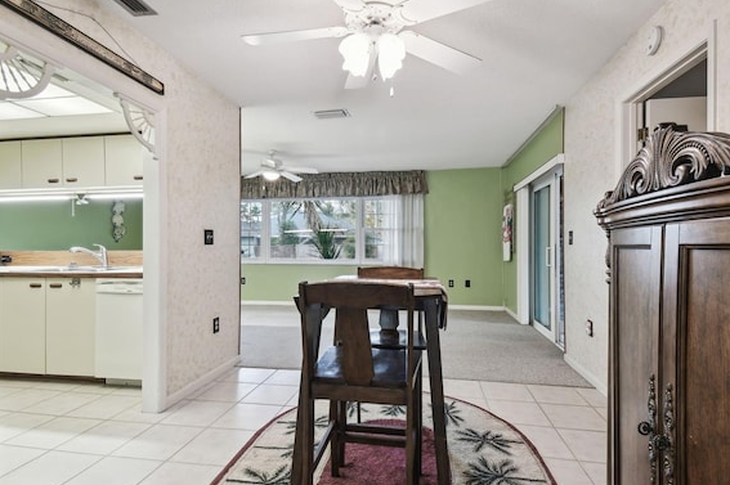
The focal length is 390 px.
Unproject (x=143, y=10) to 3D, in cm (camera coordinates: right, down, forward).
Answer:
(-121, -127, 218)

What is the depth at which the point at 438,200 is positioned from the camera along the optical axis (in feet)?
21.8

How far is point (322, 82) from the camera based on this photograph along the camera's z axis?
10.3 feet

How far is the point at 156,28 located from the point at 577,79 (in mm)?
2954

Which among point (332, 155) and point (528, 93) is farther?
point (332, 155)

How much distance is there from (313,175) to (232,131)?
340cm

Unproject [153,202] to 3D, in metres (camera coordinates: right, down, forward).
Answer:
(-1.36, -0.26, 2.55)

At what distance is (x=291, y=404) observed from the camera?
8.51 ft

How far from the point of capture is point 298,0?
6.85 ft

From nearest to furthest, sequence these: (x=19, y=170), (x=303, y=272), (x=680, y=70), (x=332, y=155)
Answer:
1. (x=680, y=70)
2. (x=19, y=170)
3. (x=332, y=155)
4. (x=303, y=272)

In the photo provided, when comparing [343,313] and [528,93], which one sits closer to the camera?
[343,313]

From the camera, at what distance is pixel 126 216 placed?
3.96 m

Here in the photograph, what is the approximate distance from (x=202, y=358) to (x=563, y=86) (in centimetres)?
357

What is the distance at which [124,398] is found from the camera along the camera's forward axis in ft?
9.01

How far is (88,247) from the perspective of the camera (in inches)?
154

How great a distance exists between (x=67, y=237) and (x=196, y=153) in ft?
7.01

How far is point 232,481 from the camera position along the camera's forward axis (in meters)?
1.72

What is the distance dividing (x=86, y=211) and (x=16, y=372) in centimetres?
164

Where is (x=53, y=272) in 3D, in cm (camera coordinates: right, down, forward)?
(-239, 23, 303)

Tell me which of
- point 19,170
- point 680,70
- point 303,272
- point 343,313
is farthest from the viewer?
point 303,272

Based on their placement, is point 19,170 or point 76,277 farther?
point 19,170

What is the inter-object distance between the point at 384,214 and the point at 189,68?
4.33 meters

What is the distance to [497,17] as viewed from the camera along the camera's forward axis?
2.21m
